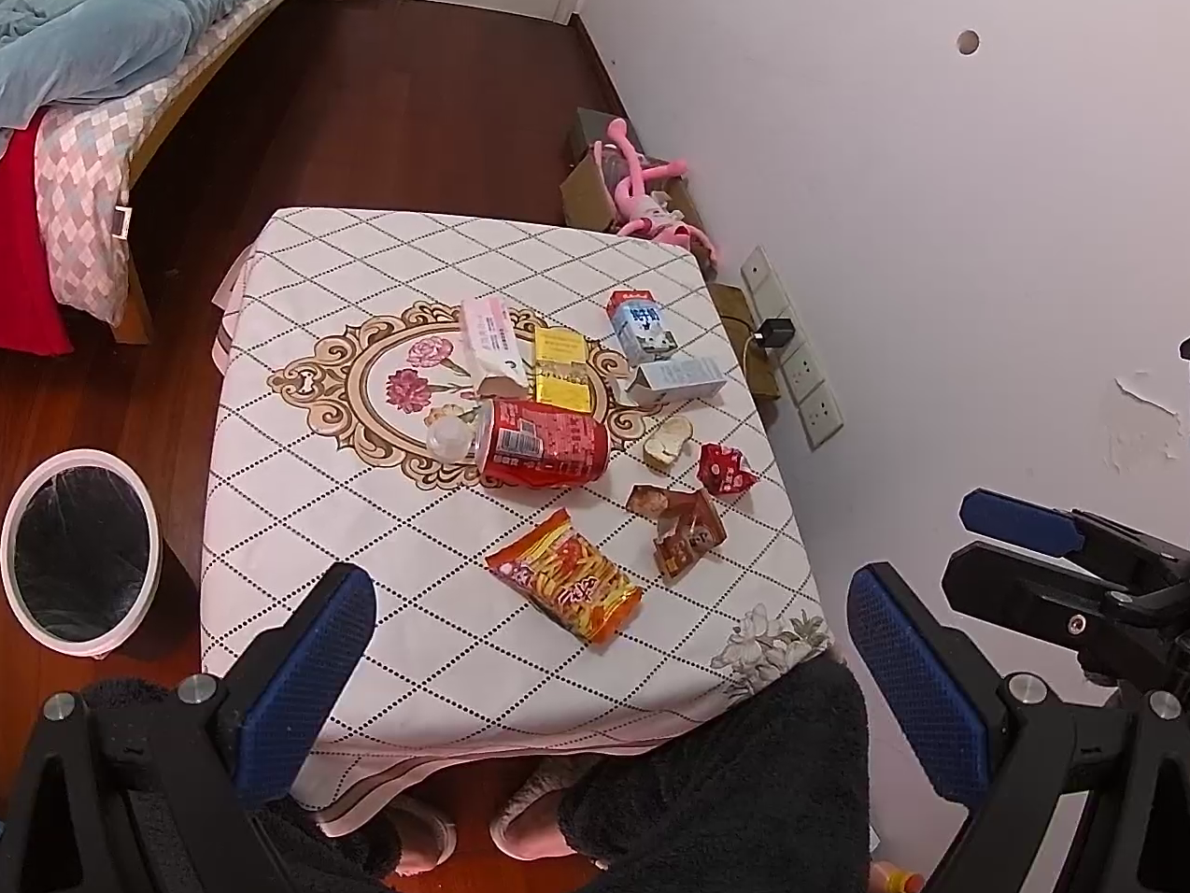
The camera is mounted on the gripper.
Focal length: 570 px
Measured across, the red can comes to 7 cm.
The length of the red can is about 11 cm.
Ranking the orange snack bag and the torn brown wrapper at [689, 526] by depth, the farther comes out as the torn brown wrapper.
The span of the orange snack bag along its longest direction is 11 cm.
